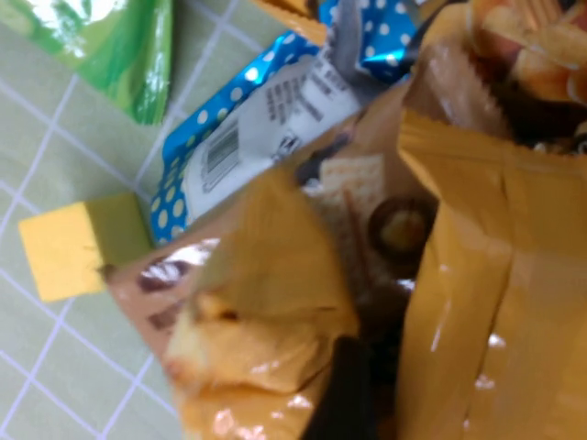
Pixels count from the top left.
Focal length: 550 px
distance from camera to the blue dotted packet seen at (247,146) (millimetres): 180
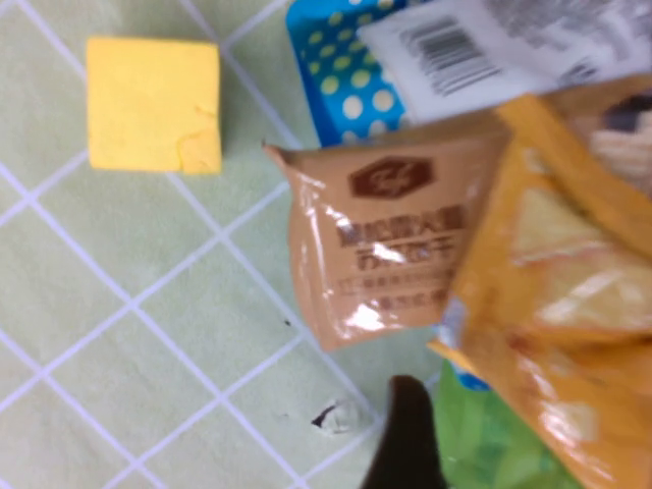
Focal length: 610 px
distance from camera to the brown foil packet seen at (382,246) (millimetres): 155
